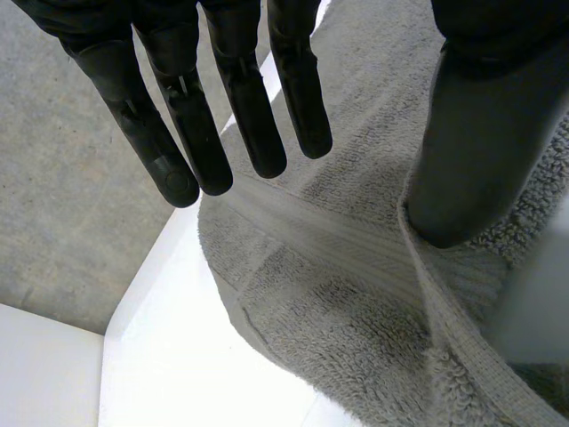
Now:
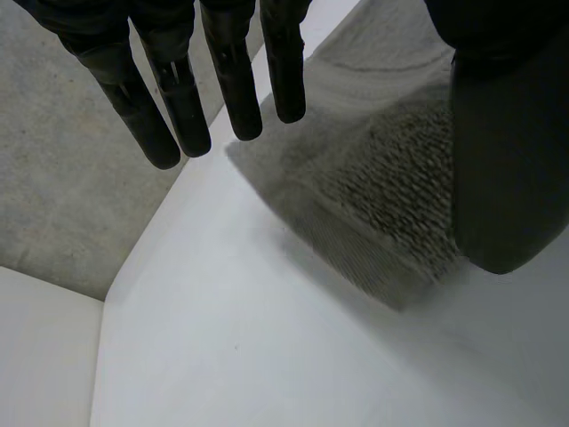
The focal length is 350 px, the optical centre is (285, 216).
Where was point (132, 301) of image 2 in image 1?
[134, 329]
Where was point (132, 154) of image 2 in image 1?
[129, 194]
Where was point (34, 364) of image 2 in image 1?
[41, 395]
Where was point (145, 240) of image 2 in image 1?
[143, 273]
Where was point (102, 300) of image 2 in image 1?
[102, 334]
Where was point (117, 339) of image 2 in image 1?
[120, 366]
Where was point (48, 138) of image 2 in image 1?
[52, 183]
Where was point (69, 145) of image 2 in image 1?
[72, 189]
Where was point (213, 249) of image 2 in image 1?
[208, 273]
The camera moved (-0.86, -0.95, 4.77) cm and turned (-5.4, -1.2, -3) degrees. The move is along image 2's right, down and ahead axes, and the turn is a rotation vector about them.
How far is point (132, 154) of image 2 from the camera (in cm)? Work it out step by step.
In image 1: (129, 194)
Lens distortion: small
With the camera's turn undone = (129, 194) rotated by (5.4, 1.2, 3) degrees = (138, 153)
Disparity in x = 138 - 132 = 6 px, too small to triangulate
Depth by eye ~ 56.6 cm
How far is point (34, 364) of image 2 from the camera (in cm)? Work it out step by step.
In image 1: (41, 395)
Lens distortion: small
With the camera's turn undone = (41, 395) rotated by (5.4, 1.2, 3) degrees = (53, 341)
Disparity in y = 341 - 364 = -23 px
Pixels from centre = 341 - 216 = 125 px
Depth = (focal length * move down - pixels from centre * move ahead) / disparity = (350 * (-0.95) - 125 * 4.77) / (-23) = (-332.5 - 596.25) / (-23) = -928.75 / (-23) = 40.4 cm
